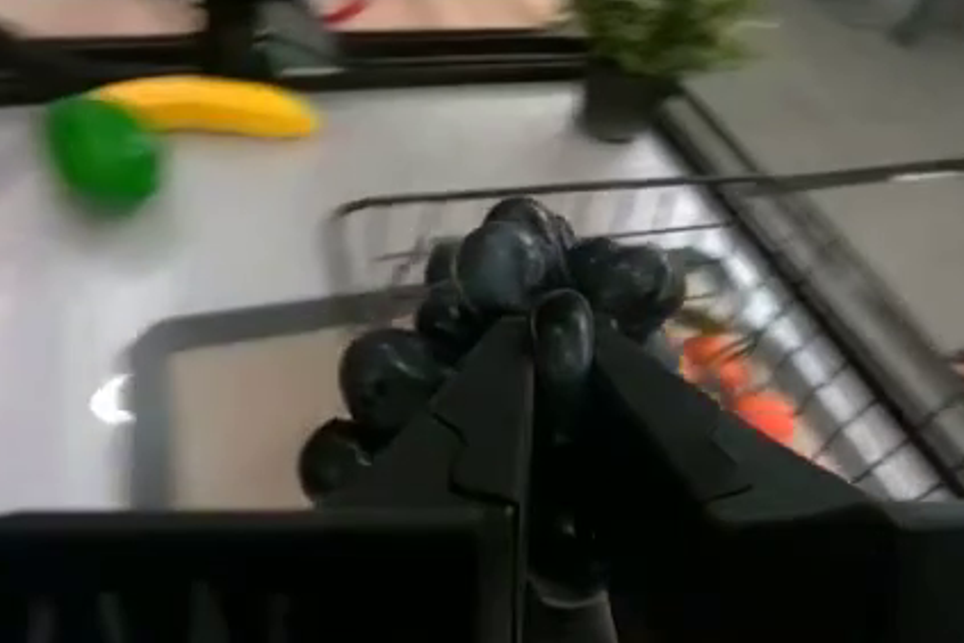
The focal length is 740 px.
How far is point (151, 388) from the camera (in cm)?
40.6
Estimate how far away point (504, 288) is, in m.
0.115
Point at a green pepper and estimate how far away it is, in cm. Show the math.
Position in the image: (103, 144)
Endpoints: (43, 124), (157, 181)
Size in pixels = sqrt((157 - 43)^2 + (181 - 124)^2) = 127 px
Real size: about 7.7 cm
Depth = focal length * real size / size in pixels = 740 * 7.7 / 127 = 44.9 cm
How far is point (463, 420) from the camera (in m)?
0.073
